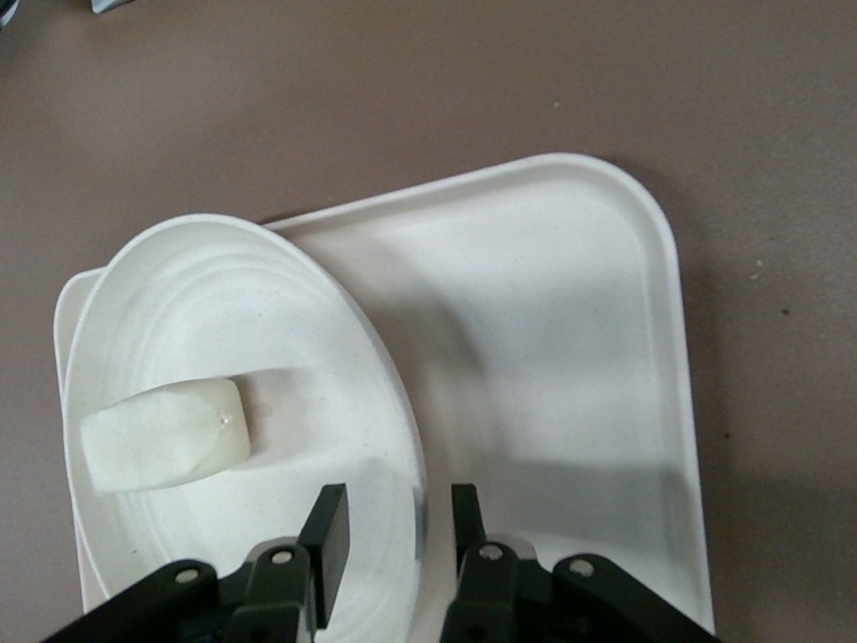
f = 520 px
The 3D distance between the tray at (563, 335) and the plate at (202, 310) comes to 6.2 inches.
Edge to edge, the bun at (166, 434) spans 1.4 inches.
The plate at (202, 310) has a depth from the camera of 9.0 inches.
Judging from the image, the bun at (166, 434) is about 2.4 inches long.
